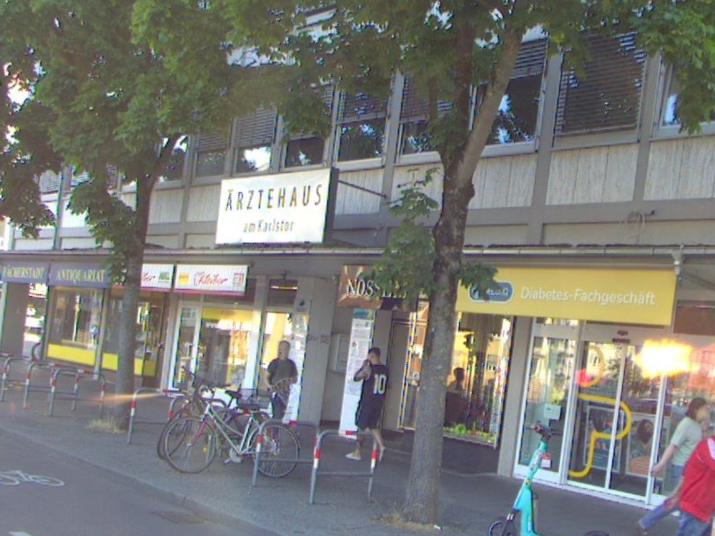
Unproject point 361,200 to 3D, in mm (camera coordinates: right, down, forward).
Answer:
(104, -1220, 17118)

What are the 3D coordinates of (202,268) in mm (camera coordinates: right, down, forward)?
(-3074, 61, 18039)

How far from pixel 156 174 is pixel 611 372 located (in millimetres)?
8223

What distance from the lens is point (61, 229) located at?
89.7 feet

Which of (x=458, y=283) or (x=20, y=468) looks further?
(x=20, y=468)

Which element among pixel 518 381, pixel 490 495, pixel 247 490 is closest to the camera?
pixel 247 490

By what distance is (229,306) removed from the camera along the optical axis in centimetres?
2008

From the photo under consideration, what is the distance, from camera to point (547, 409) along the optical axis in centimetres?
1310

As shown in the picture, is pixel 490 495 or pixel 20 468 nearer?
pixel 20 468

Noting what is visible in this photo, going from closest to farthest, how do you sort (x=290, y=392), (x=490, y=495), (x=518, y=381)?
(x=490, y=495), (x=518, y=381), (x=290, y=392)

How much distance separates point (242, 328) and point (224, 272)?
2332 millimetres

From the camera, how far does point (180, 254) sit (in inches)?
710

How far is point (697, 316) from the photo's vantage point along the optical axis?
13314 millimetres

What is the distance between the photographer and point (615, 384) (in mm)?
15006

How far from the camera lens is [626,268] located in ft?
34.7

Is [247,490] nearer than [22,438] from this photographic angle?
Yes

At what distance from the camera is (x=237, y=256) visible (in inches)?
651

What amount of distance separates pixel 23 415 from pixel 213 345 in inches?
304

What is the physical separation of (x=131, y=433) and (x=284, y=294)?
6024 mm

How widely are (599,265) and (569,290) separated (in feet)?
1.89

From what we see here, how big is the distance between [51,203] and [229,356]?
9142 millimetres

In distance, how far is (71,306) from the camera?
27.5 m

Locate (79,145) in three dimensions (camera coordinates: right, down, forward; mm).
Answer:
(-4119, -1705, 13892)
